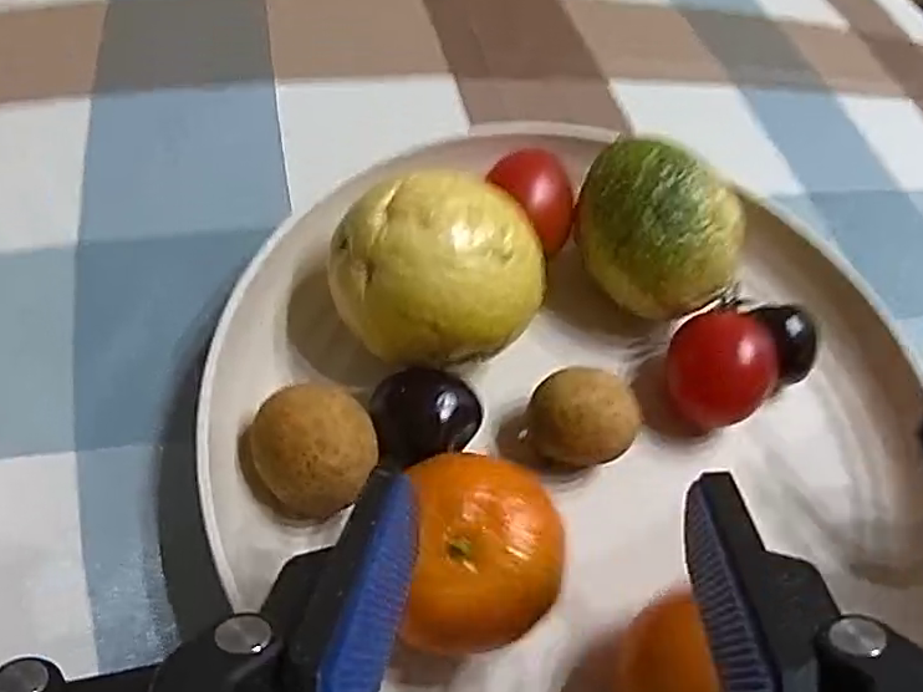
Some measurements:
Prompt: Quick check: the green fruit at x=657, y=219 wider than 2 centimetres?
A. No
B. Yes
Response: B. Yes

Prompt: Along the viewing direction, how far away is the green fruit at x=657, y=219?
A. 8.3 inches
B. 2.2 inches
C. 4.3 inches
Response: A. 8.3 inches

